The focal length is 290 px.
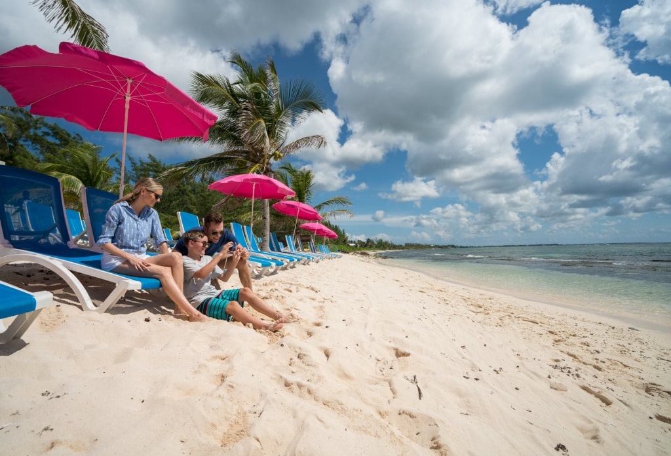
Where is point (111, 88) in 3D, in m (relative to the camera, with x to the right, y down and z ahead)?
(-3.04, -1.90, 3.95)

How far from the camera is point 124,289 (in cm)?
223

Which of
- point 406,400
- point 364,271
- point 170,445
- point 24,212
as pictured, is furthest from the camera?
point 364,271

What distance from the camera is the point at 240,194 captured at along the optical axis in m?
7.72

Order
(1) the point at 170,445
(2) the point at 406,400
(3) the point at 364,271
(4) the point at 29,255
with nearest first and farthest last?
(1) the point at 170,445 → (2) the point at 406,400 → (4) the point at 29,255 → (3) the point at 364,271

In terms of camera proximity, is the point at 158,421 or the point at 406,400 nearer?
the point at 158,421

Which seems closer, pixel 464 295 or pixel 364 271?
pixel 464 295

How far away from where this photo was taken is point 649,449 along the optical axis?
1638 mm

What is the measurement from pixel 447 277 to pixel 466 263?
10.4 m

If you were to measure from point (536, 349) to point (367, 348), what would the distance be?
200cm

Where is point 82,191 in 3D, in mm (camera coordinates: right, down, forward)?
(-2907, -418, 3354)

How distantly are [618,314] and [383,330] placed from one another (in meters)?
5.37

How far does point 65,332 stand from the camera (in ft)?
6.07

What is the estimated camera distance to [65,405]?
123 centimetres

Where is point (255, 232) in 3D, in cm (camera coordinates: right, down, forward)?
(-567, 35, 2058)

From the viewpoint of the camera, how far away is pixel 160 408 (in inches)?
50.1

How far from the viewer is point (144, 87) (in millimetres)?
3779

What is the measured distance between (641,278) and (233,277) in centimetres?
1448

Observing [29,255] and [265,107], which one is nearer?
[29,255]

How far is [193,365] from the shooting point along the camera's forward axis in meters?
1.72

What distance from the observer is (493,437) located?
150 cm

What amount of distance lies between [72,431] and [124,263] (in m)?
1.80

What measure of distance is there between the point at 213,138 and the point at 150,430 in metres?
12.5
